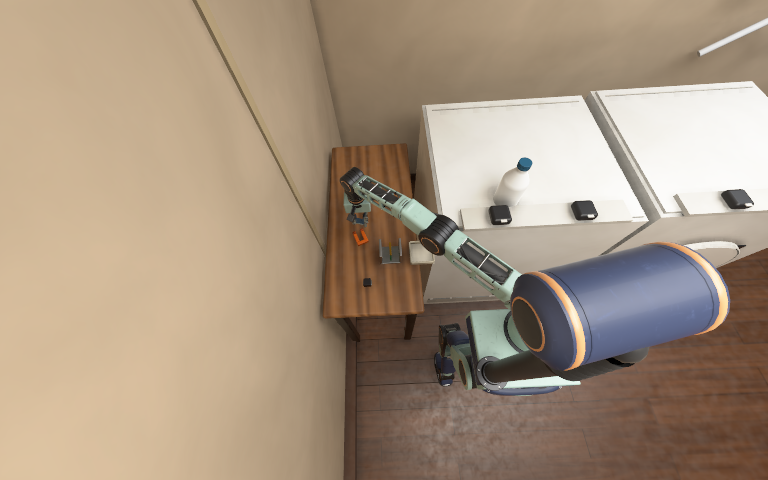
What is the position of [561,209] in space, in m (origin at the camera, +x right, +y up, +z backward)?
(0.651, 0.112, -1.084)

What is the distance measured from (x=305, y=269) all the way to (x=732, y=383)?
2453 mm

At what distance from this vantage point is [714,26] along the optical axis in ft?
4.914

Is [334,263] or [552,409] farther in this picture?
[552,409]

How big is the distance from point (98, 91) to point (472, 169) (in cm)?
112.5

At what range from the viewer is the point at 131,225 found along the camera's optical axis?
341 mm

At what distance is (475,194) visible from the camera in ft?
3.780

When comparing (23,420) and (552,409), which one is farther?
(552,409)

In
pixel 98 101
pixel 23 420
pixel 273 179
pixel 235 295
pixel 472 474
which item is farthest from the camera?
pixel 472 474

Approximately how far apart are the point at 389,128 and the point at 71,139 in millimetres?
1857

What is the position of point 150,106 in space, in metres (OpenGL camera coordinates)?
(-0.299, 0.171, -0.379)

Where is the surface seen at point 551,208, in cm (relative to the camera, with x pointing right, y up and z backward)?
(61.7, 11.6, -108.8)

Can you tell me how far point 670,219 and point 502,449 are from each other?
4.462ft

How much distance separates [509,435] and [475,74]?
2.008 metres

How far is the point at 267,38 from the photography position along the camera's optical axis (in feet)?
2.601

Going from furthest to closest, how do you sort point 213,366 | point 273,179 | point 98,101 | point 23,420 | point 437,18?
point 437,18 → point 273,179 → point 213,366 → point 98,101 → point 23,420

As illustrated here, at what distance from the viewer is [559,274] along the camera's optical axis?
33.8cm

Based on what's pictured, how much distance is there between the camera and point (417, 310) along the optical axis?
1144mm

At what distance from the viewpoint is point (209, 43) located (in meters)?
0.519

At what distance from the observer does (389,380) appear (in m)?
1.757

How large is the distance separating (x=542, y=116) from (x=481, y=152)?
0.367m

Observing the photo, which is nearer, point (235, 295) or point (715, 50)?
point (235, 295)

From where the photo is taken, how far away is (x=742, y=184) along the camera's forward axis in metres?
1.101
